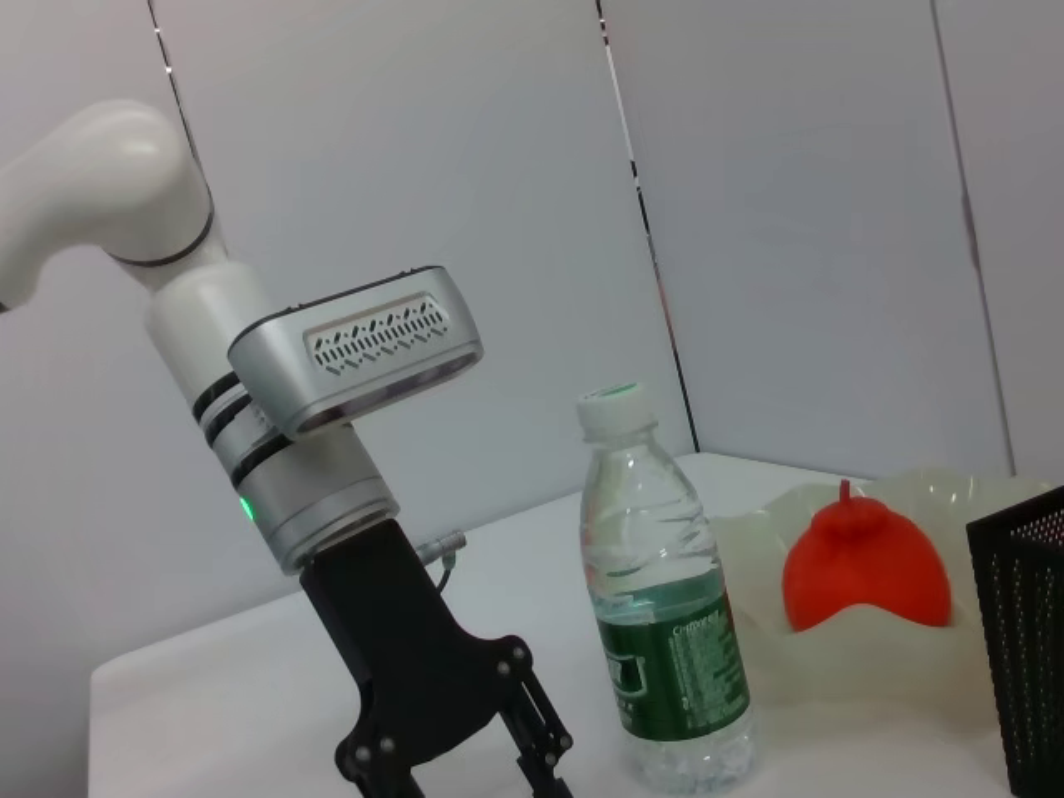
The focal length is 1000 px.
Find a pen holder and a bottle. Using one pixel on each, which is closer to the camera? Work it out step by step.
Pen holder: pixel (1023, 647), depth ≈ 36.1 cm
Bottle: pixel (667, 647), depth ≈ 42.0 cm
Compare the depths: 36.1 < 42.0
Answer: pen holder
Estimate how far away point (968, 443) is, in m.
0.72
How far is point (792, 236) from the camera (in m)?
0.82
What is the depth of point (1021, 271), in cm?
63.8
